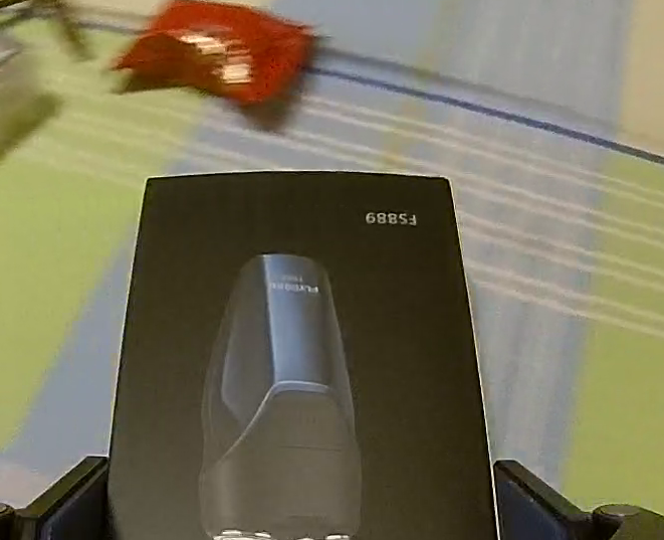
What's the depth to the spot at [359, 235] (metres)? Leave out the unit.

0.147

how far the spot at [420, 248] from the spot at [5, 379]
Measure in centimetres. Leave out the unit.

13.1

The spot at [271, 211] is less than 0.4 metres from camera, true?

yes

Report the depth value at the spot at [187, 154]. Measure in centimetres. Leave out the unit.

25.4

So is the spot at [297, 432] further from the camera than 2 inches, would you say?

yes

